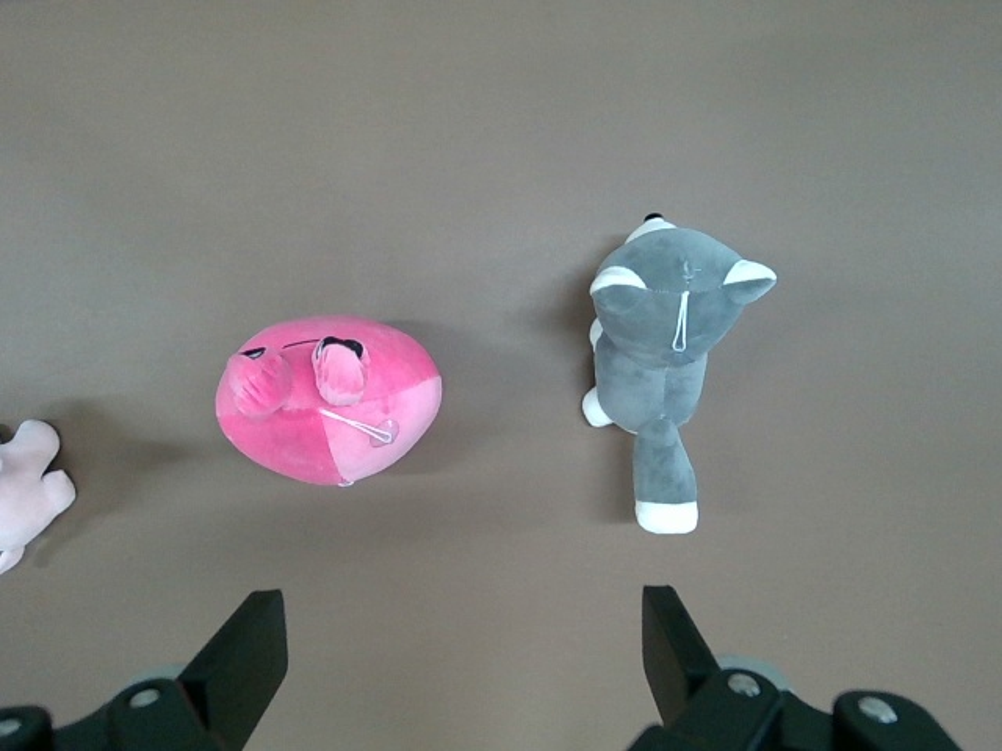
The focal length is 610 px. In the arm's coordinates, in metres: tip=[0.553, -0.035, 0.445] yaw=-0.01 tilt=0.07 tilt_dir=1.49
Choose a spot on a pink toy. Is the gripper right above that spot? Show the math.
Pink toy: pixel (329, 398)
Spot straight below the gripper: (488, 415)
Gap right in the picture ~ -0.110 m
Gap up in the picture ~ 0.034 m
Picture right, in the arm's axes = (cos(yaw), sin(yaw)) = (cos(-0.01), sin(-0.01)) = (1.000, -0.010)
Picture up, in the arm's axes = (-sin(yaw), cos(yaw)) = (0.010, 1.000)
Move = gap right * picture right + gap up * picture up = -0.110 * (1.000, -0.010) + 0.034 * (0.010, 1.000) = (-0.110, 0.035) m
Goal = tip + move = (0.553, -0.035) + (-0.110, 0.035) = (0.443, 0.000) m
Length of the move = sqrt((-0.110)**2 + 0.035**2) = 0.115 m
Lined up (within 0.02 m)? 0.115 >= 0.02, so no
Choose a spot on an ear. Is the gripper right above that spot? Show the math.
Ear: pixel (749, 280)
Spot straight below the gripper: (488, 415)
Gap right in the picture ~ 0.198 m
Gap up in the picture ~ 0.116 m
Picture right, in the arm's axes = (cos(yaw), sin(yaw)) = (cos(-0.01), sin(-0.01)) = (1.000, -0.010)
Picture up, in the arm's axes = (-sin(yaw), cos(yaw)) = (0.010, 1.000)
Move = gap right * picture right + gap up * picture up = 0.198 * (1.000, -0.010) + 0.116 * (0.010, 1.000) = (0.199, 0.114) m
Goal = tip + move = (0.553, -0.035) + (0.199, 0.114) = (0.752, 0.079) m
Length of the move = sqrt(0.199**2 + 0.114**2) = 0.229 m
Lined up (within 0.02 m)? 0.229 >= 0.02, so no
